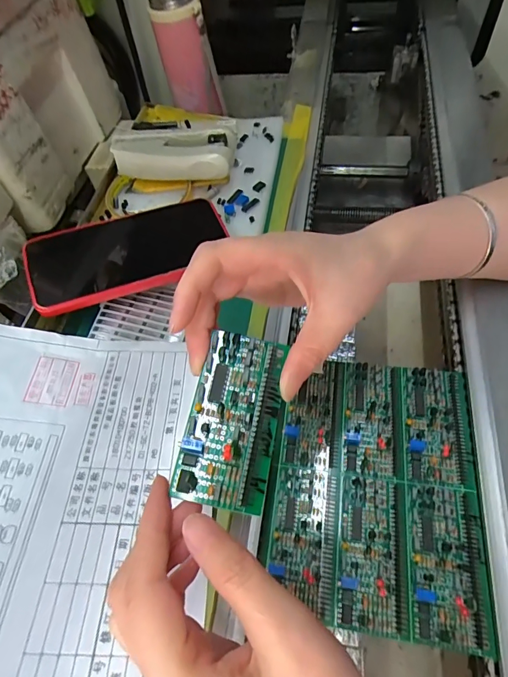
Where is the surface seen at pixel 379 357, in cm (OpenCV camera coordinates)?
(13.3, 2.0, 43.4)

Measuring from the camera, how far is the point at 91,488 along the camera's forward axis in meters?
0.257

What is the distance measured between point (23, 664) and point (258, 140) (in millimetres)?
454

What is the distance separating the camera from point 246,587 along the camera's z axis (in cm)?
14.8

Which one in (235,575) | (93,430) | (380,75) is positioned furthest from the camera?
(380,75)

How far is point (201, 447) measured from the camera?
0.188 metres

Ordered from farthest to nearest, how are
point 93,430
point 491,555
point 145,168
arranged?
point 145,168 > point 93,430 > point 491,555

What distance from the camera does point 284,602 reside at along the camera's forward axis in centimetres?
14.8

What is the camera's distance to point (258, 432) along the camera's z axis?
0.634 ft

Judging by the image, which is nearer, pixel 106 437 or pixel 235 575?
pixel 235 575

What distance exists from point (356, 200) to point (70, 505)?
0.489 meters

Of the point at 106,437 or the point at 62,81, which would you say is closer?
the point at 106,437

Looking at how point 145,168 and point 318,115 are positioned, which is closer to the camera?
point 145,168

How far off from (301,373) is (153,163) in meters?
0.281

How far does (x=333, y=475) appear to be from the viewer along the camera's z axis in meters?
0.269

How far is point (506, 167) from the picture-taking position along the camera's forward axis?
0.734 meters

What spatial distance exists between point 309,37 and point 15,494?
2.069ft

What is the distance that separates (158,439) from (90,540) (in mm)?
69

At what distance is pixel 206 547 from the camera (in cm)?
15.8

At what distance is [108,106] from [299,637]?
62.4 centimetres

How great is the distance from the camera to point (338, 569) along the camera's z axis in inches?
9.47

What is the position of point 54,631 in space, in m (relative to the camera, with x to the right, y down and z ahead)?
(-0.104, 0.152, 0.213)

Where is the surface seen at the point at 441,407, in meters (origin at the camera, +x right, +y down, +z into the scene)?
(0.130, 0.048, 0.285)
